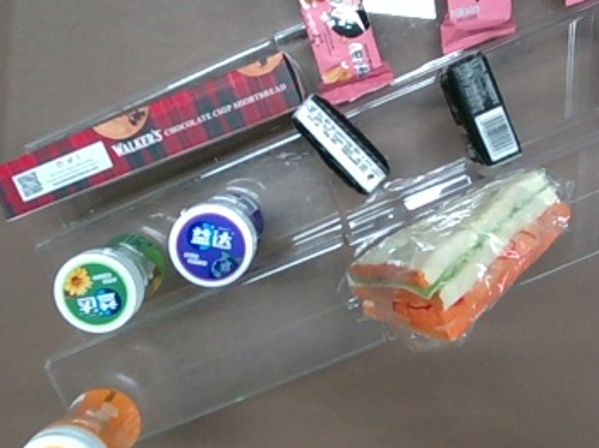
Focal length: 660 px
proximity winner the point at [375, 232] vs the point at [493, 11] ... The point at [493, 11]
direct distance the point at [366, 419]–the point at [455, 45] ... 348 millimeters
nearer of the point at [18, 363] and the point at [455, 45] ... The point at [455, 45]
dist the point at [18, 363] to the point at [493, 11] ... 524 millimeters
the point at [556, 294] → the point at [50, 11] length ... 515 millimeters
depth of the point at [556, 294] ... 591 millimeters
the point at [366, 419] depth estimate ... 621 millimeters
